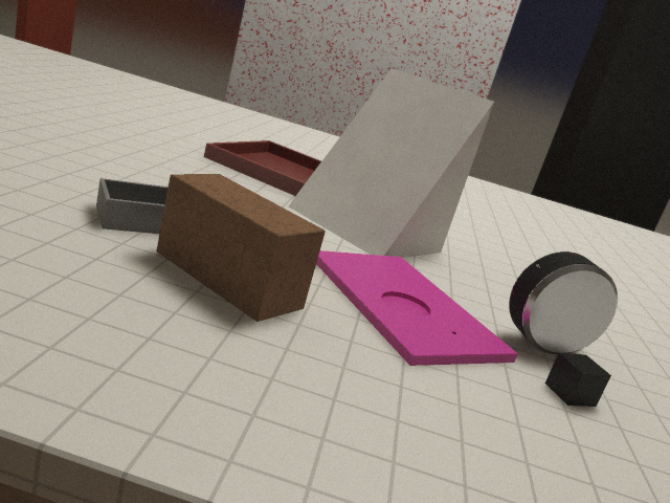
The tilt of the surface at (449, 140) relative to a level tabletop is 58°.
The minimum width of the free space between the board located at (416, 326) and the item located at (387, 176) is 0.005 m.
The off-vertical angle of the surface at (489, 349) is 88°.
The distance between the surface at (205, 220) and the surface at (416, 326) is 0.183 m.
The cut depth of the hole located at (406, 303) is 0.004 m.
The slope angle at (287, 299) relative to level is 90°.
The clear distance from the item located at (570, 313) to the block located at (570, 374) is 0.043 m.
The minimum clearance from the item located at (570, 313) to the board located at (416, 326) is 0.023 m.
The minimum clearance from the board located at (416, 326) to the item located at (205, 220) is 0.052 m.
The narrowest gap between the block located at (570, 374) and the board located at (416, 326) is 0.029 m.
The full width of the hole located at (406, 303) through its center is 0.044 m.
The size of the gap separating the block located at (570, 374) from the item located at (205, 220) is 0.194 m.
